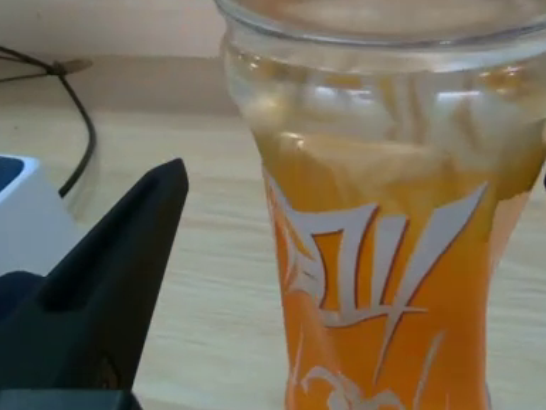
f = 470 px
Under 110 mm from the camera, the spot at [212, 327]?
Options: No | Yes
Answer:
No
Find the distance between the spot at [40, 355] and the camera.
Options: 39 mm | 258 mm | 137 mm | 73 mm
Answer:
73 mm
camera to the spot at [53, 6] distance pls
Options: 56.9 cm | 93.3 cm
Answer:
56.9 cm
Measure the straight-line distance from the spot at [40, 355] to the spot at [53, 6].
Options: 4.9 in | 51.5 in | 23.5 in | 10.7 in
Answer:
23.5 in
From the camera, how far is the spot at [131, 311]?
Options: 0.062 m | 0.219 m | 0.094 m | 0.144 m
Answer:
0.094 m
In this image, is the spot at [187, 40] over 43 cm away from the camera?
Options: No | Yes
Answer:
Yes
